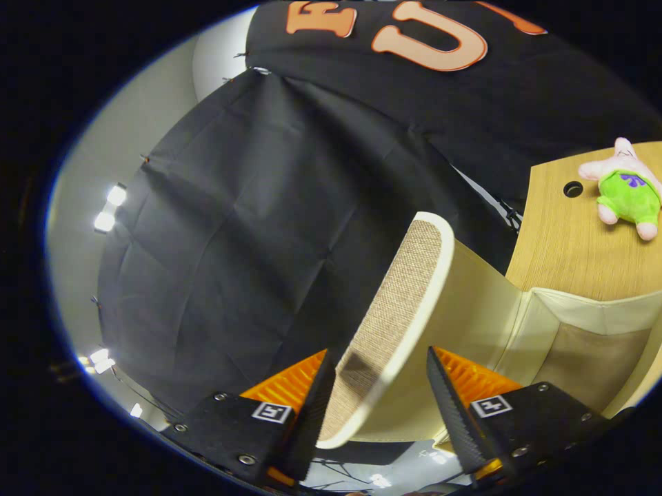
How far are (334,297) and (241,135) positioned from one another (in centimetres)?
83.3

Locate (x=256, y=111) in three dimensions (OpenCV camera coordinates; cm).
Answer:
(-37.3, -68.9, 79.2)

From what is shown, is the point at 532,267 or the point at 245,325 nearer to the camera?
the point at 532,267

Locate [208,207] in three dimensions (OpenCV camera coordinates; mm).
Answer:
(-469, -174, 755)

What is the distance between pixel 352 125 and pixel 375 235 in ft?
1.724

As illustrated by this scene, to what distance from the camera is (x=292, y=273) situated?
0.743 m

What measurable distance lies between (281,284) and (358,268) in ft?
0.886

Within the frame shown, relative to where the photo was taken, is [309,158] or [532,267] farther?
[309,158]

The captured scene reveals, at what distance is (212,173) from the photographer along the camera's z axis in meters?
0.769

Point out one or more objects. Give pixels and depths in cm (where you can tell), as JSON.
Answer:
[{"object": "storage box", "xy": [592, 344]}, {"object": "plush toy", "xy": [629, 193]}, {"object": "table", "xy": [571, 248], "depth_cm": 26.2}]

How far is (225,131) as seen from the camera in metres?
0.779

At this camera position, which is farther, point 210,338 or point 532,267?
point 210,338

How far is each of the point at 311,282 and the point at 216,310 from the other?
374mm

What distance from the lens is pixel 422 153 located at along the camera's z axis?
772mm

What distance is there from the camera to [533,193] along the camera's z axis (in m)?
0.398

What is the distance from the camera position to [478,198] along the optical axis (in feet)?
2.659

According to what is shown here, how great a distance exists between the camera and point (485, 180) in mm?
776

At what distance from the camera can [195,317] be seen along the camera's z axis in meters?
0.701
